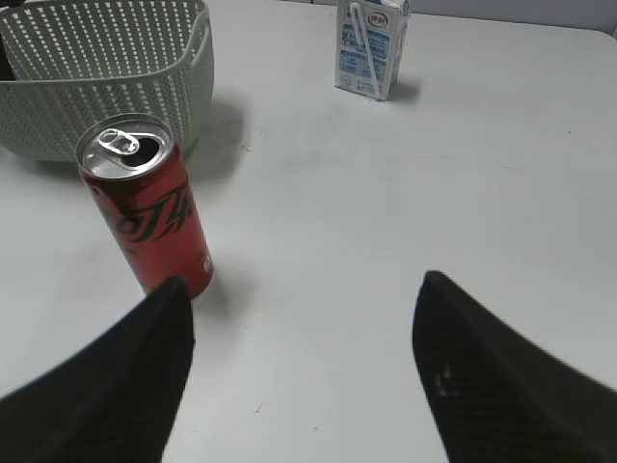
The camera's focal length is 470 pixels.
<question>What's the range from the camera to the surface at (301, 328)? Answer in centimeters. Digits only.</question>
<answer>35.9</answer>
<question>how much deeper in the frame is the surface at (359, 59) than the surface at (64, 218)
Answer in centimeters. Digits only.</question>
<answer>7.7</answer>
<question>Distance, the surface at (301, 328) to the surface at (216, 90)? Answer in centimeters. Digits only.</question>
<answer>30.4</answer>
<question>camera to the surface at (480, 20) distance pls
Answer in centimeters. Digits only.</question>
<answer>62.5</answer>
<question>please estimate depth for the surface at (190, 236)
Answer in centimeters. Digits only.</question>
<answer>32.1</answer>
<question>I'm wondering how far the surface at (190, 236) is from the surface at (64, 218). Answer in centimeters. Digits only.</question>
<answer>17.1</answer>
